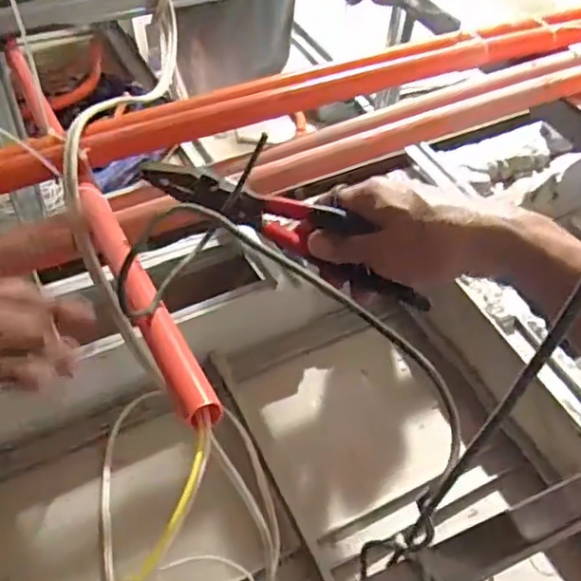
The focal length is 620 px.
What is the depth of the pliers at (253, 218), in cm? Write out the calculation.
Edge pixels: (142, 165), (428, 301)
Real size across the view ≈ 22.1 cm
Apparent size = √((428 - 142)² + (301 - 165)²) = 317 px
Depth = focal length × real size / apparent size = 620 × 22.1 / 317 = 43.2 cm
